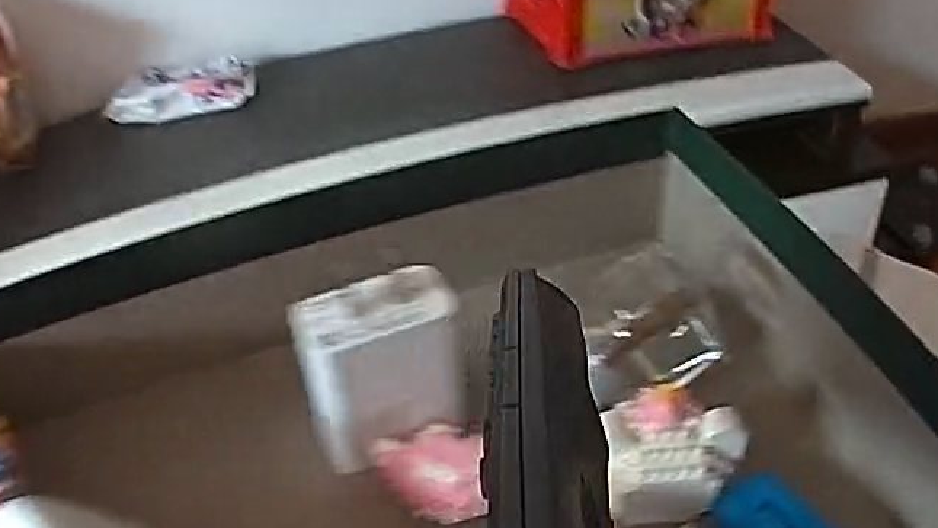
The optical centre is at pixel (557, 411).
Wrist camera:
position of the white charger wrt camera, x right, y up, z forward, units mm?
(-45, 7, 232)
